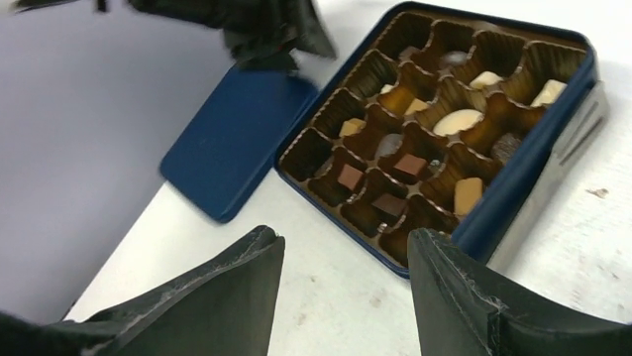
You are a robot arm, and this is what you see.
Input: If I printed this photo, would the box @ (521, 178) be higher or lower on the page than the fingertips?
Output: higher
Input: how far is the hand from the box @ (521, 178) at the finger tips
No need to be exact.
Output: 143 millimetres
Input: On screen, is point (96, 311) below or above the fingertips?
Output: below
